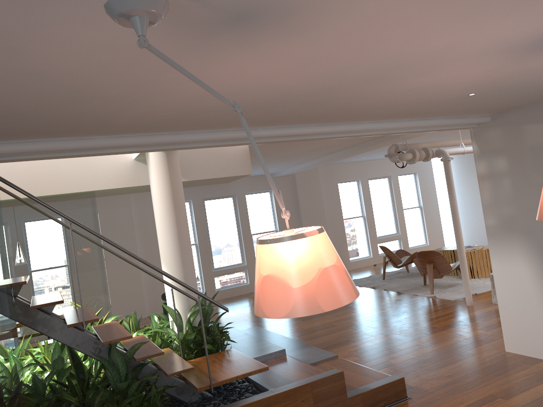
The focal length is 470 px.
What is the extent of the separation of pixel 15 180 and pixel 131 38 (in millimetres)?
3973

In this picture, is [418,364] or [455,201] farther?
[455,201]

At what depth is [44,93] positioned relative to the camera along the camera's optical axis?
6.50 feet

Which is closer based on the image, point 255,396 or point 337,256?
point 337,256

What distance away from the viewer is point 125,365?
320 centimetres

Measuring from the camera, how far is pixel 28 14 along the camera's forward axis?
1309 millimetres

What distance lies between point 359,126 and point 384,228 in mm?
9545

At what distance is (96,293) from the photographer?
207 inches

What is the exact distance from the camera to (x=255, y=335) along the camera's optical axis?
20.6 ft

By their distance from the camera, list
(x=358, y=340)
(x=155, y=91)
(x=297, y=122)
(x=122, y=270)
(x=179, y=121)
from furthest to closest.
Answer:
1. (x=122, y=270)
2. (x=358, y=340)
3. (x=297, y=122)
4. (x=179, y=121)
5. (x=155, y=91)

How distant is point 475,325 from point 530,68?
3829mm

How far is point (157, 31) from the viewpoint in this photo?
5.06 feet

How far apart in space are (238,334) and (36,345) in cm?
217

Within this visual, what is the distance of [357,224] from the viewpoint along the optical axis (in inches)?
497

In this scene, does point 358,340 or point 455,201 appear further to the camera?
point 455,201

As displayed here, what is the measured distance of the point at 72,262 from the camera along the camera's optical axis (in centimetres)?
518

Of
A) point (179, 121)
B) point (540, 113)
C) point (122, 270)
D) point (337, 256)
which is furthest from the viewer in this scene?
point (122, 270)

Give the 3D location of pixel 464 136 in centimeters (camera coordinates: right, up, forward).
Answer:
(427, 147, 1041)

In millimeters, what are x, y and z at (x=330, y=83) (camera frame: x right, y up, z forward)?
(315, 642, 2526)

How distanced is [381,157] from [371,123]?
28.2 feet

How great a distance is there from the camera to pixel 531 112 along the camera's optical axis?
418 centimetres

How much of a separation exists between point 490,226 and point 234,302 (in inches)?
249

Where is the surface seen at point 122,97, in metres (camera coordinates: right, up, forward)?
(-0.70, 0.50, 2.21)
